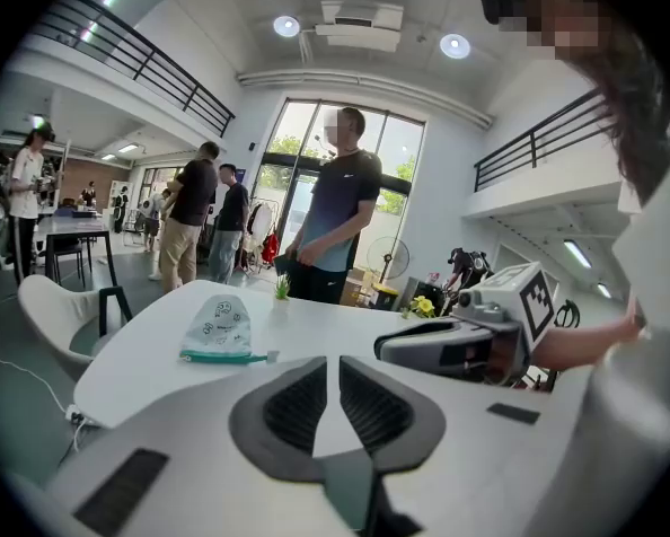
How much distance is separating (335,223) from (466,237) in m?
3.548

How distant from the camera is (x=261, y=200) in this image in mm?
3623

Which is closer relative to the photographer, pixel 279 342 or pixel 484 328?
pixel 484 328

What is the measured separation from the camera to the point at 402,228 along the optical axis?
10.539 feet

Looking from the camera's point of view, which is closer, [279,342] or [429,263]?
[279,342]

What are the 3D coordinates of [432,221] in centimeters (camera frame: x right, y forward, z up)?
(196.0, 311.6, 95.3)

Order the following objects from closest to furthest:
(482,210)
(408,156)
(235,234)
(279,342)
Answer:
1. (279,342)
2. (235,234)
3. (482,210)
4. (408,156)

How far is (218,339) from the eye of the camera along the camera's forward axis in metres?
0.300

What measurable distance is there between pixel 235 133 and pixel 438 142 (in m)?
4.722

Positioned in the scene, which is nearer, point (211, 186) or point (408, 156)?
point (211, 186)

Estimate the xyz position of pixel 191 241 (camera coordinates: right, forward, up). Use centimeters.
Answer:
(-140.8, 136.3, 27.3)

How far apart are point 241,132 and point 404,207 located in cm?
423.2

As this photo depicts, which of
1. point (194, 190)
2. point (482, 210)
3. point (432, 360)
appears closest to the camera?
point (432, 360)

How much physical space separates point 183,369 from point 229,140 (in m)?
5.075

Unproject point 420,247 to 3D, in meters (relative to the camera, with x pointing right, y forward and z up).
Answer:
(1.692, 3.182, 0.423)

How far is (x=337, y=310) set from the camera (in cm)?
71.1

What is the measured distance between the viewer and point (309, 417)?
77 millimetres

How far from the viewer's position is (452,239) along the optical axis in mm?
3095

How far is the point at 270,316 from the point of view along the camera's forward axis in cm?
50.2

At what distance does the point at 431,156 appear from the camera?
2.981 meters

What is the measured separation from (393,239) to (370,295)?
1.219m

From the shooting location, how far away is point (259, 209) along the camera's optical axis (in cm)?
318.3

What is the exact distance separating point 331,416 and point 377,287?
2.818 m
